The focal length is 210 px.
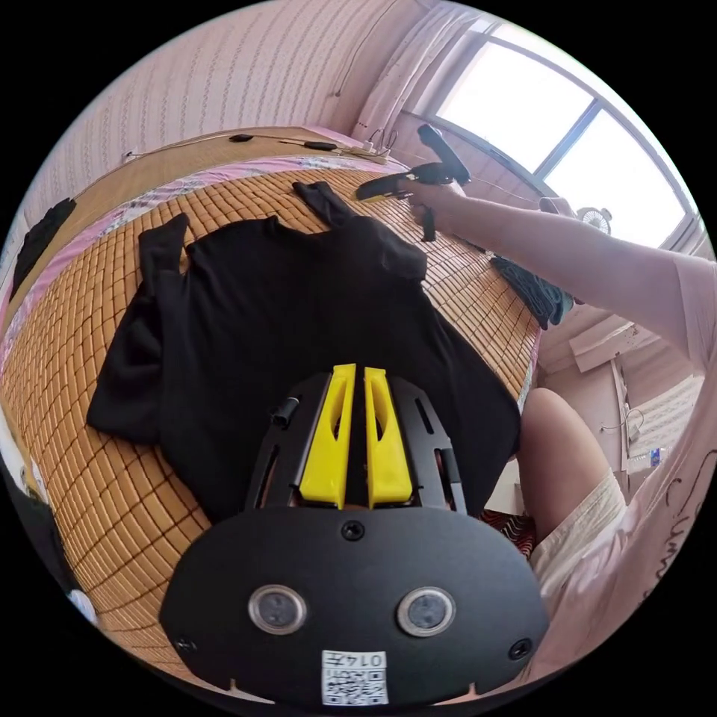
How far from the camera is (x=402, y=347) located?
12.76 inches

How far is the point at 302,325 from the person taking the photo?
28.7 centimetres

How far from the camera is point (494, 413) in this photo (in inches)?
13.32

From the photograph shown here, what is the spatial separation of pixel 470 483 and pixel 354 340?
0.937 feet

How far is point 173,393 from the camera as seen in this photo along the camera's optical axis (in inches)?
7.44

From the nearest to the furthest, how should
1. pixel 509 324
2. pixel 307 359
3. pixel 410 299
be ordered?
1. pixel 307 359
2. pixel 410 299
3. pixel 509 324

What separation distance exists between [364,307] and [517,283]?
2.149 feet

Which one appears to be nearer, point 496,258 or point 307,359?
point 307,359

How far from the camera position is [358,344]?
30.1cm

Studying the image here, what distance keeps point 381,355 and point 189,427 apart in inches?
10.55

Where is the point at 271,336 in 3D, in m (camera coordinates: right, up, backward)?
(-0.121, 0.038, -0.265)

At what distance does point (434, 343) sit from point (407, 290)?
11.5 centimetres

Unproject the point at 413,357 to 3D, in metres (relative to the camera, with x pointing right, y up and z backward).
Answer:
(0.081, 0.012, -0.323)

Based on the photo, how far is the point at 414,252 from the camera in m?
0.43

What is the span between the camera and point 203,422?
7.62 inches

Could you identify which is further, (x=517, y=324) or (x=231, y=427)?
(x=517, y=324)

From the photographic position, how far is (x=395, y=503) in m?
0.06

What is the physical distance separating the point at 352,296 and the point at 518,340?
49.4 cm

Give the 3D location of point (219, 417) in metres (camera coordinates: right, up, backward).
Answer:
(-0.163, -0.060, -0.203)

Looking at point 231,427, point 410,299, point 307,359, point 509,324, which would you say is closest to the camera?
point 231,427

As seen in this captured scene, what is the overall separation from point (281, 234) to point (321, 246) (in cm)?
8.5

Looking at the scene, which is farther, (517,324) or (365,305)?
(517,324)

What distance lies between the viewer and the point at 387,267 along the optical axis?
0.39 meters
